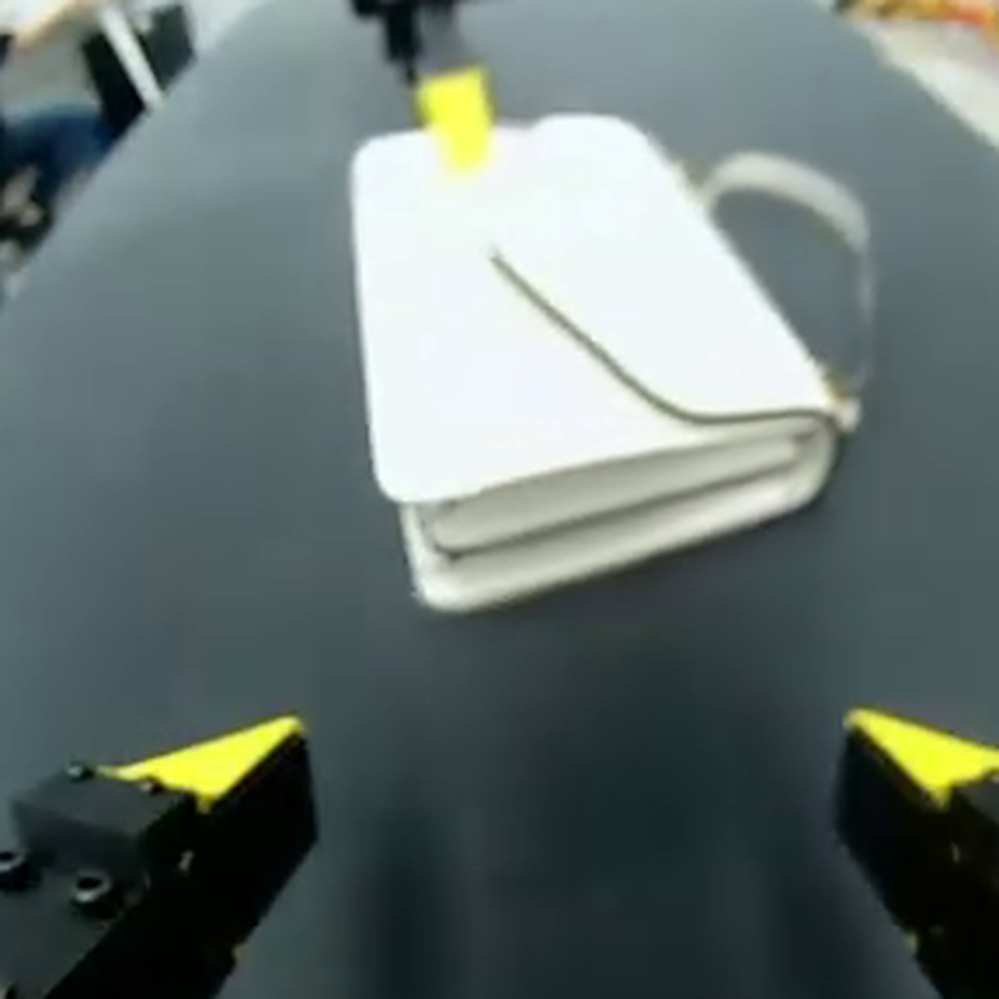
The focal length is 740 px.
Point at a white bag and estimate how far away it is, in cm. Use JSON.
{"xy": [593, 398], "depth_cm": 20.4}
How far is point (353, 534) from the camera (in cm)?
24.7
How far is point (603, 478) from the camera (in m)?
0.201
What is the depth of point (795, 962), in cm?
15.0
